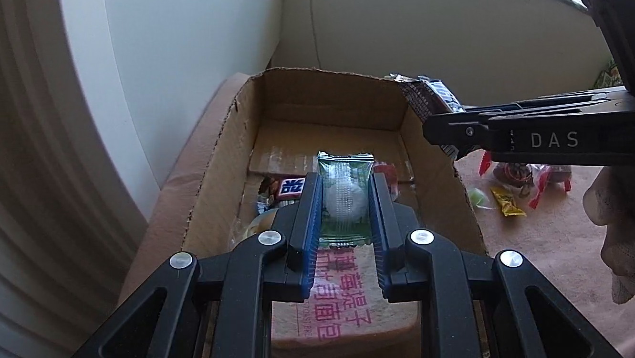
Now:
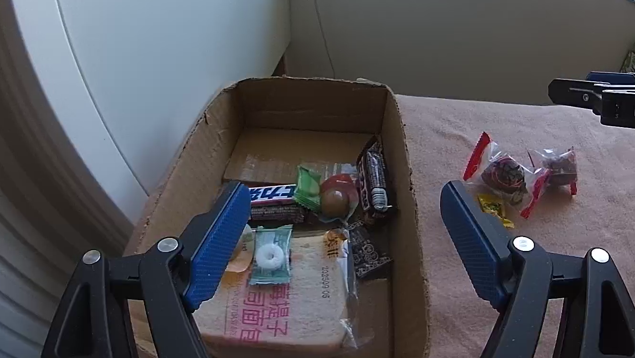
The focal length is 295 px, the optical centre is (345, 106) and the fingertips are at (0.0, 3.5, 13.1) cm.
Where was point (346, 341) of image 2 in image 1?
[417, 323]
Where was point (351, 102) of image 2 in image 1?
[375, 98]
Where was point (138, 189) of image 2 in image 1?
[152, 182]
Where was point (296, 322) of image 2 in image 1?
[371, 310]
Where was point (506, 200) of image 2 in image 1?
[515, 193]
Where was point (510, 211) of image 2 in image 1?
[519, 203]
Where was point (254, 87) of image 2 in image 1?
[280, 77]
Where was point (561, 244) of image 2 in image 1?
[563, 231]
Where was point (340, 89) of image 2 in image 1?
[367, 85]
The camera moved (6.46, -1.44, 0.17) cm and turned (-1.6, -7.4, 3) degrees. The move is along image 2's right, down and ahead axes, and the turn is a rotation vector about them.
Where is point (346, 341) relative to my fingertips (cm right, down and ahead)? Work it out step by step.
Match in image 1: (417, 323)
Lens distortion: too large to triangulate
Depth ~ 12.5 cm
Right of the camera ~ 0.0 cm
Down from the camera ~ 13.0 cm
Offset = (right, down, depth) - fingertips = (0.0, 13.0, 12.5) - (0.0, 3.5, 13.1) = (0.0, 9.5, -0.6) cm
Between the fingers? no
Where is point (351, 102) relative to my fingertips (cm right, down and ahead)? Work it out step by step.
Match in image 1: (375, 98)
Lens distortion: small
Without the rotation = (375, 98) rotated by (1.6, 7.4, -3) degrees = (414, 87)
Parallax in x = 414 - 351 = 63 px
Pixels from centre = 414 - 345 = 69 px
Depth = (focal length * move right - pixels from centre * move ahead) / parallax = (295 * 6.46 - 69 * 0.17) / 63 = (1905.7 - 11.73) / 63 = 1893.97 / 63 = 30.1 cm
Right of the camera = (x - centre x) * depth / focal length = (351 - 345) * 30.1 / 295 = 0.6 cm
Down from the camera = (y - centre y) * depth / focal length = (102 - 106) * 30.1 / 295 = -0.4 cm
Offset = (right, down, depth) - fingertips = (0.6, -0.4, 30.1) - (0.0, 3.5, 13.1) = (0.6, -3.9, 17.0) cm
Between the fingers? no
